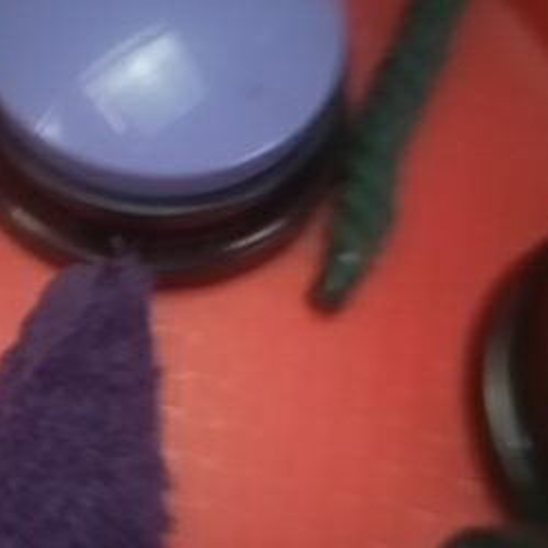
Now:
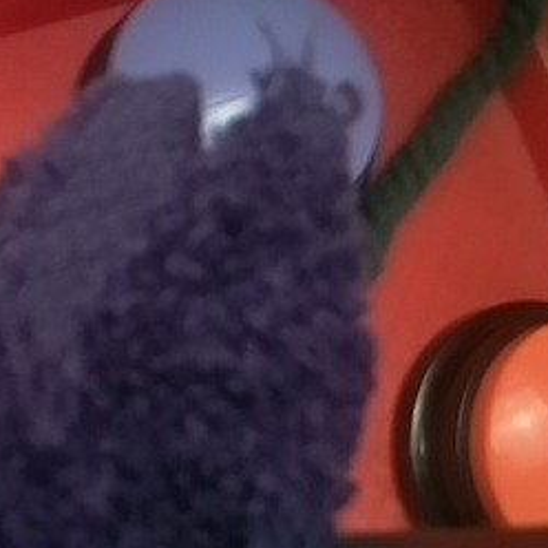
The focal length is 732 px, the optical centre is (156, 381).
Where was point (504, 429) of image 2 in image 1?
out of view
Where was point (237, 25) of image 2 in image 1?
out of view
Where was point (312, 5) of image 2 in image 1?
out of view
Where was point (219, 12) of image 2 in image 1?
out of view
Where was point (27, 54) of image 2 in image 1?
out of view
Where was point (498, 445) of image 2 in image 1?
out of view
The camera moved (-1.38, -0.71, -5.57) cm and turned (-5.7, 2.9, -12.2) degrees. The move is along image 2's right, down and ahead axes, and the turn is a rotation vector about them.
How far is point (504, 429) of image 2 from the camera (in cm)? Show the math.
Match in image 1: out of view, so can't triangulate
Estimated depth ≈ 18.5 cm
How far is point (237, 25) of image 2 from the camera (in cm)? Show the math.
Match in image 1: out of view, so can't triangulate
Estimated depth ≈ 17.9 cm
